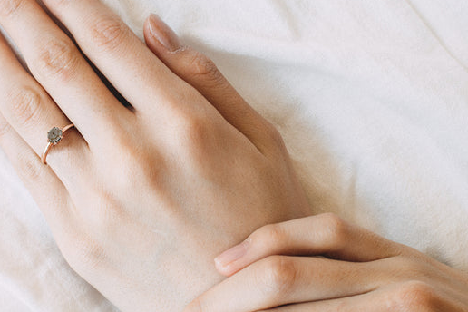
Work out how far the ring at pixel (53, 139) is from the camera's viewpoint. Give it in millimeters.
373 mm.
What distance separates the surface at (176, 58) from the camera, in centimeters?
39 cm.
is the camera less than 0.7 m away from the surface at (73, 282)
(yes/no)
Yes.
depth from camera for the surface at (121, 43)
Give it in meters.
0.38 m.
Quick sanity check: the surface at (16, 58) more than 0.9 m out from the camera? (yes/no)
No.
